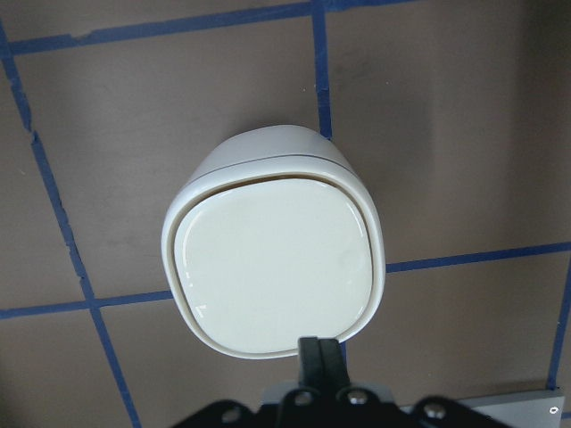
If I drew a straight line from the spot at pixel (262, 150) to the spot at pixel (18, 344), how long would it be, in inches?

14.4 inches

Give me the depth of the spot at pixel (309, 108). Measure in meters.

0.339 meters

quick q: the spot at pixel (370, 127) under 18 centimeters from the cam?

Nope

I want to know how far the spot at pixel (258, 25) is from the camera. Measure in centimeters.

31.3 centimeters

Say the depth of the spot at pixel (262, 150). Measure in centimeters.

24.6 centimeters

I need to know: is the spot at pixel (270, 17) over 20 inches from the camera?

Nope

